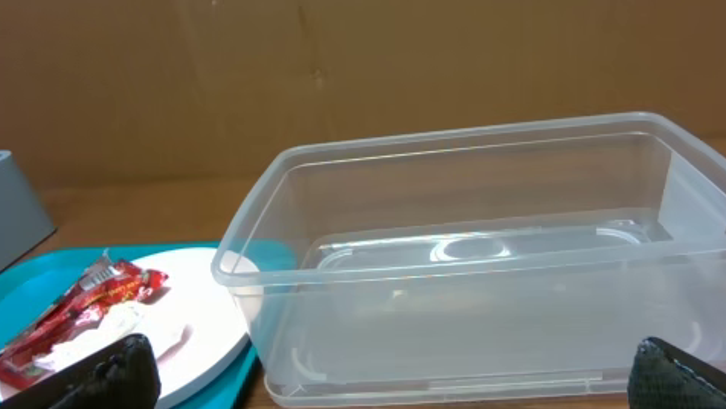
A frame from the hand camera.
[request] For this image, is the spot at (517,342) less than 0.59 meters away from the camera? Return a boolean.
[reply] True
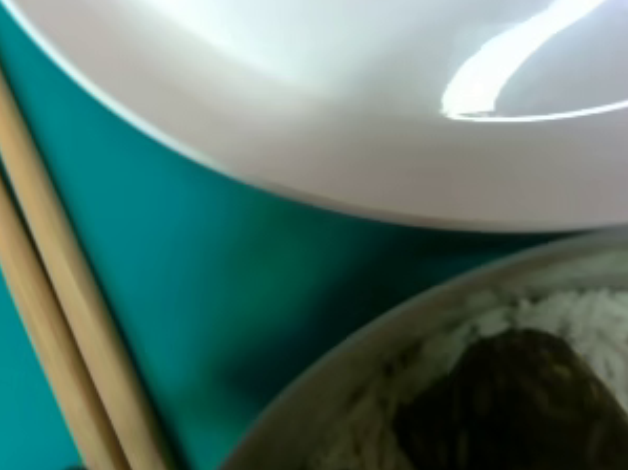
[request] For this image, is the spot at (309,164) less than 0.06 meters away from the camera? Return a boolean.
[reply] False
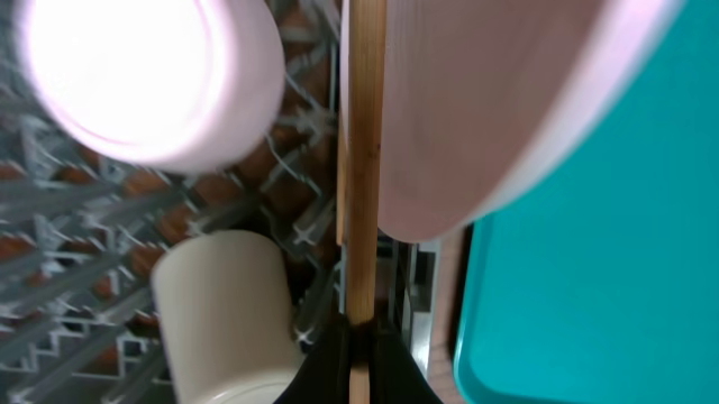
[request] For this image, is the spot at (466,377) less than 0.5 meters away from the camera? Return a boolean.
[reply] True
